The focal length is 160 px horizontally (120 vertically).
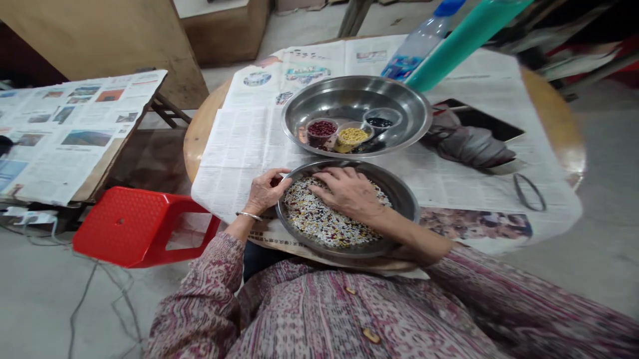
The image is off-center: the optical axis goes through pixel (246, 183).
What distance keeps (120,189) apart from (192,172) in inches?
13.23

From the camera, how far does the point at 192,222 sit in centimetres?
97.9

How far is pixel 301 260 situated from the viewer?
361 mm

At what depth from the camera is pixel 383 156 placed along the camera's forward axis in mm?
357

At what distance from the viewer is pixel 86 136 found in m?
0.69

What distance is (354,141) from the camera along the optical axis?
1.063 ft

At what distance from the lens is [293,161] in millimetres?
396

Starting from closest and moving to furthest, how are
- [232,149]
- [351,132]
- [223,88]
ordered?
1. [351,132]
2. [232,149]
3. [223,88]

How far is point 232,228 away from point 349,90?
1.461 feet

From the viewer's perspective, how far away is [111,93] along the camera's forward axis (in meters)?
0.80

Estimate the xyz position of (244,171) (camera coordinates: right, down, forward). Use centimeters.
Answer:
(-0.6, -4.0, 41.4)

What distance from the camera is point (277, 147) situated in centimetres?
41.9

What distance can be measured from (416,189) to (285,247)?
12.41 inches

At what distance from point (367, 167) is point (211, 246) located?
37.6 centimetres

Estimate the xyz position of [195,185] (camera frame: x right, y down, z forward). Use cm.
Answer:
(-13.6, 0.9, 42.9)

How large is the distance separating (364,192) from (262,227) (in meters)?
0.21

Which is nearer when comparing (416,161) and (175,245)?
(416,161)

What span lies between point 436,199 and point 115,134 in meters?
1.04

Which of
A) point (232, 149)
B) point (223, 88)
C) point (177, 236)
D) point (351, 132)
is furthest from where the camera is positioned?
point (177, 236)

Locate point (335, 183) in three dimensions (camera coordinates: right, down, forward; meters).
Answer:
(0.161, 0.000, 0.289)

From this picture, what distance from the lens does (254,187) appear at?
0.33 meters
